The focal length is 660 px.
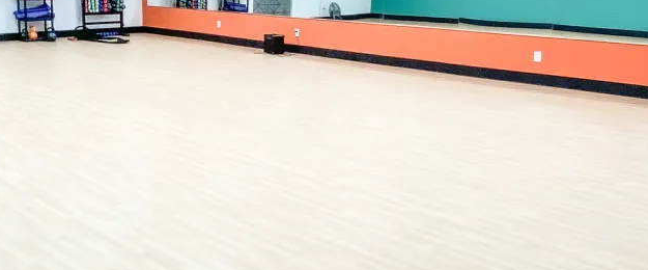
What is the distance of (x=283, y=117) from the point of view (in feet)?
19.2

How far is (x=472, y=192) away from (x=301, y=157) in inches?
47.0

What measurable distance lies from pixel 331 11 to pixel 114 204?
8530 millimetres

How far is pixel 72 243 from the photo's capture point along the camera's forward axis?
3032mm

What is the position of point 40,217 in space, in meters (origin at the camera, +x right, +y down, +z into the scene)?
(-1.47, 0.43, 3.31)

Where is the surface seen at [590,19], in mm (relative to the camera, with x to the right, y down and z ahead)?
(3713, -1660, 9644)

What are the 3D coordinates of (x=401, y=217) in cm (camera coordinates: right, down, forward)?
(39, 42, 359)

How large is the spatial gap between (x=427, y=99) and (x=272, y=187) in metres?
3.37

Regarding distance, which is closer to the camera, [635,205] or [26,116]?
[635,205]

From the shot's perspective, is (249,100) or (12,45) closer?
(249,100)

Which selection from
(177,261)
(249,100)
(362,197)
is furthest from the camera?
(249,100)

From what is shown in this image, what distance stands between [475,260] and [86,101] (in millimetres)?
4366

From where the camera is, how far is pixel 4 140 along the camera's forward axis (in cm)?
468

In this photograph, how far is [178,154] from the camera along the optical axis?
4.56 metres

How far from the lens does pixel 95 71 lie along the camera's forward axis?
26.2 feet

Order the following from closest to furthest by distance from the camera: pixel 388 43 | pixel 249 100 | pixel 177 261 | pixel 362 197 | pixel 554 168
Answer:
pixel 177 261
pixel 362 197
pixel 554 168
pixel 249 100
pixel 388 43

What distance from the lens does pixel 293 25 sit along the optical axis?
34.1ft

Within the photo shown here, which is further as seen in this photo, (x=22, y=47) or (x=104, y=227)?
(x=22, y=47)

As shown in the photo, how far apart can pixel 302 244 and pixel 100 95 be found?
4098 mm

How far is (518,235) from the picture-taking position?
3.45 meters

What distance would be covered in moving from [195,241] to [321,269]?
2.09ft

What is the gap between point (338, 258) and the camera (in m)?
3.05

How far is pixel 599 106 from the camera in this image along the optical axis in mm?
6939
